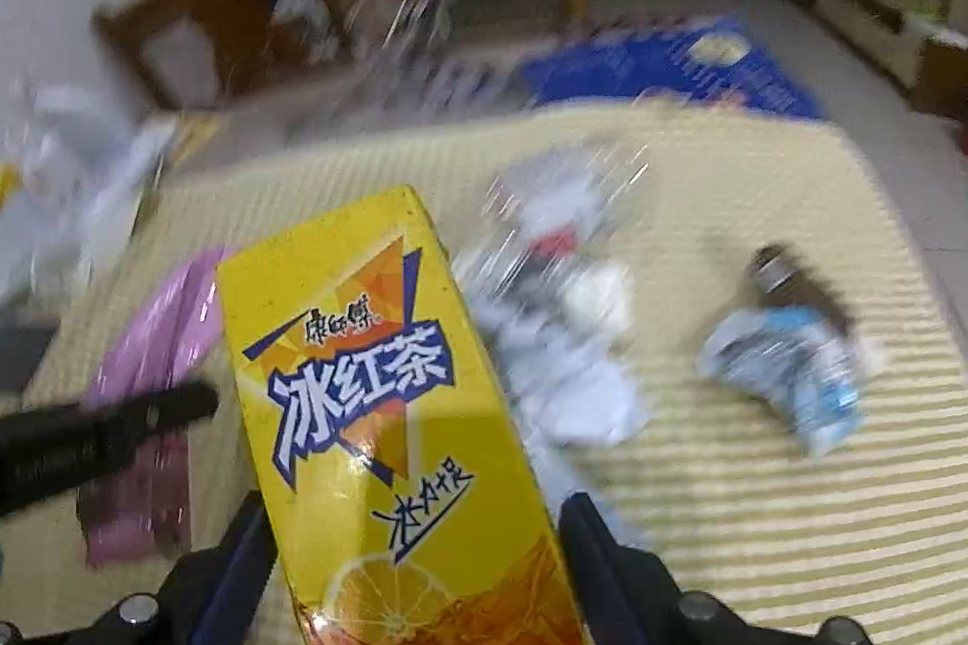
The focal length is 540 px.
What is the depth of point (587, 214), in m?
0.279
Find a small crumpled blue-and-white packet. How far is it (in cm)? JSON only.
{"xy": [789, 368], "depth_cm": 20.0}
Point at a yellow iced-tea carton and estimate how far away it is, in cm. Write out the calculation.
Location: (398, 464)
Edge pixels: (273, 535), (523, 450)
Size in pixels = √((523 − 273)² + (535 − 450)²) = 264 px
Actual size ≈ 5.6 cm
Depth = focal length × actual size / size in pixels = 540 × 5.6 / 264 = 11.5 cm
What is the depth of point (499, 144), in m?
0.399
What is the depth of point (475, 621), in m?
0.098
